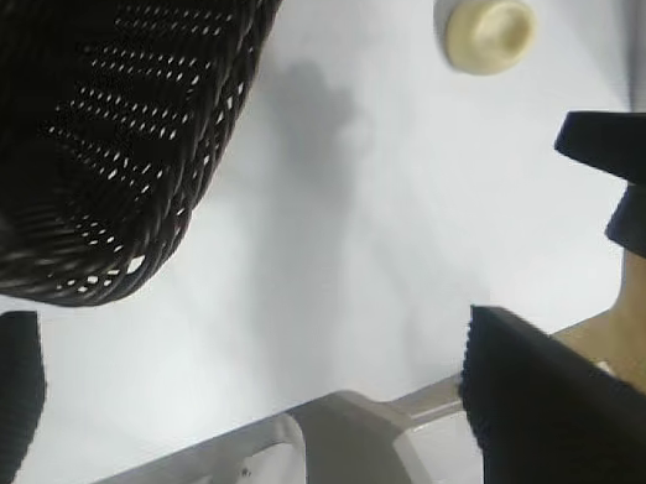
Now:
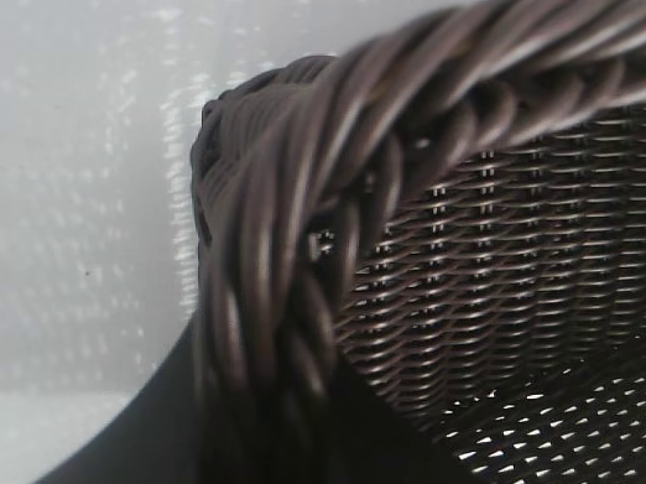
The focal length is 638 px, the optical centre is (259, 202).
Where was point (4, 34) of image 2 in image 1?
out of view
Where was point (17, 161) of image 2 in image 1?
out of view
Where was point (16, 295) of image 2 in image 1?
out of view
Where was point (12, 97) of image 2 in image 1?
out of view
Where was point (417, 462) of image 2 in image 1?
on the gripper
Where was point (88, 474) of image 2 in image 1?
on the gripper
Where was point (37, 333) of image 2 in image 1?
out of view
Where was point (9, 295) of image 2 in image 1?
out of view
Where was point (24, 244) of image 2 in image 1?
out of view
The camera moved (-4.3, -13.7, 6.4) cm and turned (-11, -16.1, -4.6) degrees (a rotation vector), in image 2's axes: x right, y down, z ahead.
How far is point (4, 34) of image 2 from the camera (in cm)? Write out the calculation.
In image 1: out of view, so can't triangulate
Depth by eye ≈ 18.2 cm
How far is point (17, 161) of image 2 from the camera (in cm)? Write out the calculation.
In image 1: out of view, so can't triangulate
Depth by eye ≈ 19.2 cm
